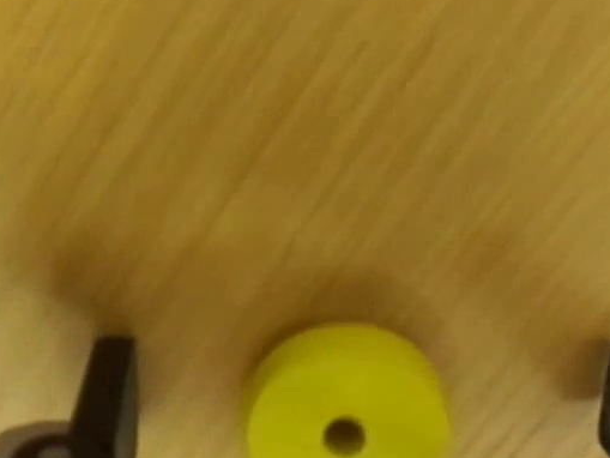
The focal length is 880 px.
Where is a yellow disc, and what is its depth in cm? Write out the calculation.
Location: (345, 398)
Edge pixels: (247, 423), (448, 423)
Span in pixels = 448 - 247 = 201 px
Physical span ≈ 3.4 cm
Depth = focal length × physical span / span in pixels = 880 × 3.4 / 201 = 14.9 cm
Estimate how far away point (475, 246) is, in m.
0.153
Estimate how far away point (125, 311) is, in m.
0.155
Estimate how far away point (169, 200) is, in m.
0.147
